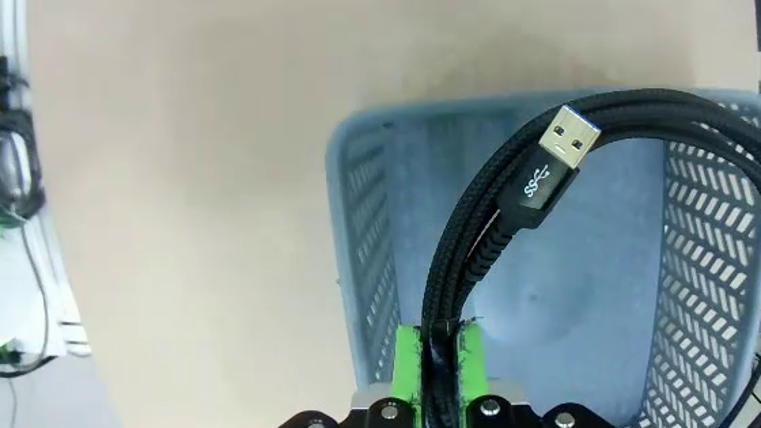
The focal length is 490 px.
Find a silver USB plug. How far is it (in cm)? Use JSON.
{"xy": [568, 139], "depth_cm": 11.6}
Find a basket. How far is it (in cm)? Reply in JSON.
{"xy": [620, 309], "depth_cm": 36.2}
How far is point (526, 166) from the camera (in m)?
0.122
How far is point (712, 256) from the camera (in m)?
0.273
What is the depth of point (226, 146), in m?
0.327
